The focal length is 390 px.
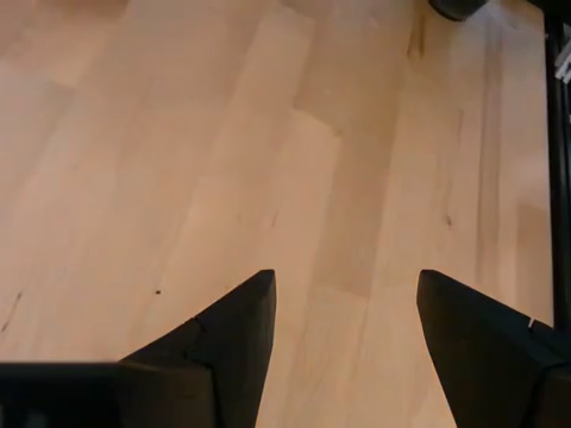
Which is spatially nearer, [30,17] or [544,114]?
[30,17]

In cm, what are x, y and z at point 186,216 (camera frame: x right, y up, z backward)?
(-6.5, -0.2, -25.6)

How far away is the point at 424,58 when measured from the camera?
1.249 feet

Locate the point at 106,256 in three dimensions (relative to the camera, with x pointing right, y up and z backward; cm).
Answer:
(-10.7, -2.5, -23.4)

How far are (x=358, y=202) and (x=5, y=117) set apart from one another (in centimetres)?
24.2

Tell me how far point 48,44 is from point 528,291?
1.370 ft

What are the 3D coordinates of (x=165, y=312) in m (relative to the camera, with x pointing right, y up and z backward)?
(-0.072, -0.059, -0.234)

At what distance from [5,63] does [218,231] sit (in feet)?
0.557

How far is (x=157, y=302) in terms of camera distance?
235mm

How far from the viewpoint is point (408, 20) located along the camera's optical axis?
0.391m

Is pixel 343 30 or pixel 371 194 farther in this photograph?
pixel 343 30

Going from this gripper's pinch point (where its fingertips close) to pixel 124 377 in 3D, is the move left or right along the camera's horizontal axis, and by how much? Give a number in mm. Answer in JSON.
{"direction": "left", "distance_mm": 32}

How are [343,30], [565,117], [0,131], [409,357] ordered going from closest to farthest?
1. [0,131]
2. [409,357]
3. [343,30]
4. [565,117]

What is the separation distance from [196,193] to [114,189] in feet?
0.166

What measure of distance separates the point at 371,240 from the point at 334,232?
1.24 inches

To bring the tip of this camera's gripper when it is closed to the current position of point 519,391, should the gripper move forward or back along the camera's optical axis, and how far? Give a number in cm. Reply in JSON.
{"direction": "back", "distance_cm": 4.7}

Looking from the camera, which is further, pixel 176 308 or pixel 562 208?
pixel 562 208

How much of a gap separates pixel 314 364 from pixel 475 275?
15.9cm

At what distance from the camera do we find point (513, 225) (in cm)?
34.7

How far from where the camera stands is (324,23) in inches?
13.77

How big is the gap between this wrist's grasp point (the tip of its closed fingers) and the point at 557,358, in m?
0.058

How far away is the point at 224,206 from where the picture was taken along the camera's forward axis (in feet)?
0.876

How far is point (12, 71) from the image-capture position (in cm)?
24.9

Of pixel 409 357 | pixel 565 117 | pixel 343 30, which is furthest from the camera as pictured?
pixel 565 117

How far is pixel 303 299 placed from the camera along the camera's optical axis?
0.267 metres

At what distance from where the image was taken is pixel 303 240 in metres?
0.280

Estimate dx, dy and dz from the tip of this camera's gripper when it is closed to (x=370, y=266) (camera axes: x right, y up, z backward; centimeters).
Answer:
(5.0, -2.0, -18.1)
